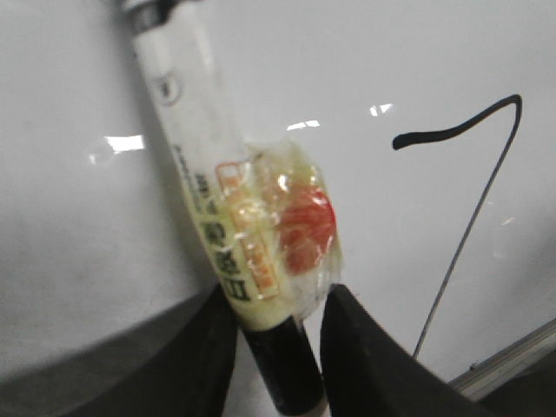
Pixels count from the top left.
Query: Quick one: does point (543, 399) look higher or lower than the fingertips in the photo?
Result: Point (543, 399) is lower in the photo.
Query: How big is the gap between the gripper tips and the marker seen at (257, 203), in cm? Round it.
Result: 3 centimetres away.
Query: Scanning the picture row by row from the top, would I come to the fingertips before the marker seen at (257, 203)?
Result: No.
